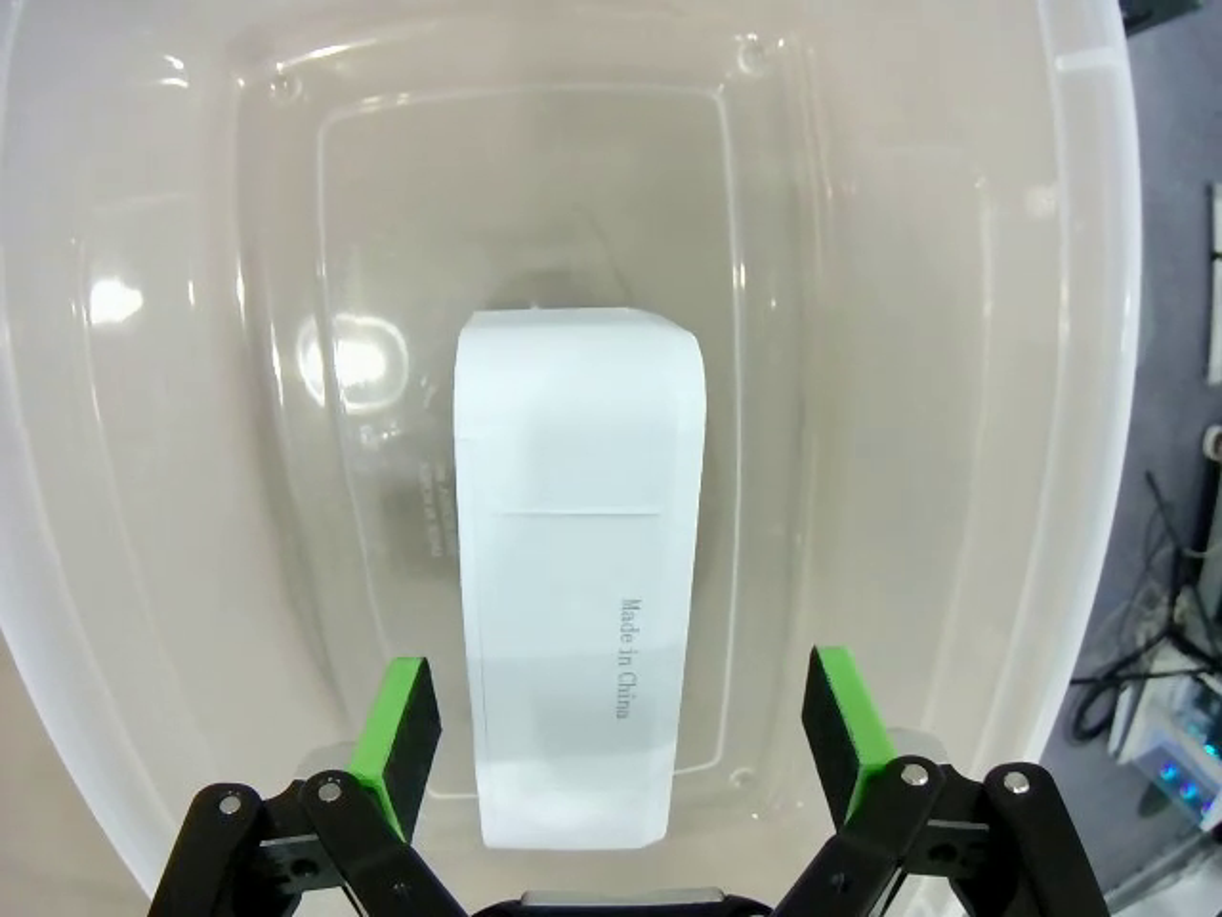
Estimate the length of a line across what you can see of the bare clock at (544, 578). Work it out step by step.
Real size ~ 4.5 cm
Opposite edges: (461, 578), (692, 578)
Size in the image = 692 - 461 = 231 px
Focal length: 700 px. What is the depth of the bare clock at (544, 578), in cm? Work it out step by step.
Depth = focal length * real size / size in the image = 700 * 4.5 / 231 = 13.6 cm
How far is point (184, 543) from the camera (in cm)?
19.1
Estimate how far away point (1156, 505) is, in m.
1.440
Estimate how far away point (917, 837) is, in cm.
8.2
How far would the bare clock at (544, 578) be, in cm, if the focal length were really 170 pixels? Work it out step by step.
Depth = focal length * real size / size in the image = 170 * 4.5 / 231 = 3.3 cm
